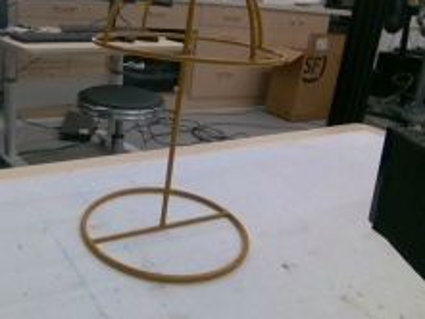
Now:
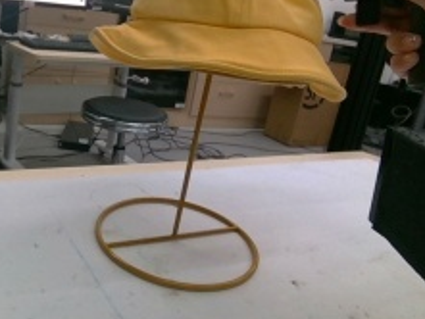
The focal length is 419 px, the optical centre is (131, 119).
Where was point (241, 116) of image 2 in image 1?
[241, 94]
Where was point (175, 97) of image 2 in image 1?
[174, 80]
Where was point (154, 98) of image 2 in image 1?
[153, 83]
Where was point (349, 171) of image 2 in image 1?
[347, 146]
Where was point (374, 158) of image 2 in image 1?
[374, 131]
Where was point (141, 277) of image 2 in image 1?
[127, 272]
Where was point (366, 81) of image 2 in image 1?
[363, 52]
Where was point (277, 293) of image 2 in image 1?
[268, 278]
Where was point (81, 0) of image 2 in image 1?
out of view
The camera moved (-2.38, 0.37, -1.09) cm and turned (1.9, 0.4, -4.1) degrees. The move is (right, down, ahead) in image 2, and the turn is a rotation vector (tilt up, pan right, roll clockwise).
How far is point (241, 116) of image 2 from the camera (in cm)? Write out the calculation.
In image 1: (241, 94)
Lens distortion: small
Corrected for the turn = (241, 94) rotated by (-1.9, -0.4, 4.1) degrees = (239, 116)
Disparity in x = 239 - 241 = -2 px, too small to triangulate
Depth by eye ~ 349.7 cm
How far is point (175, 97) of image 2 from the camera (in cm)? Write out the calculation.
In image 1: (174, 80)
Lens distortion: small
Corrected for the turn = (174, 80) rotated by (-1.9, -0.4, 4.1) degrees = (173, 97)
Disparity in x = 173 - 175 = -2 px, too small to triangulate
Depth by eye ~ 329.1 cm
